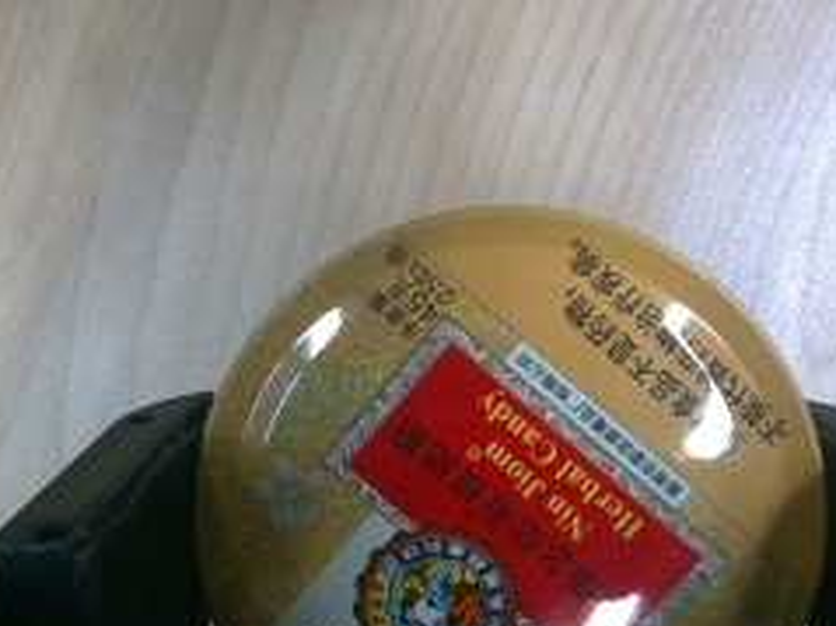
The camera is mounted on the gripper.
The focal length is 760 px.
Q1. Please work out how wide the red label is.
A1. 0.5 inches

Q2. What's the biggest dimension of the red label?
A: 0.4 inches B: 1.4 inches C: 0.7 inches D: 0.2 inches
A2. B: 1.4 inches

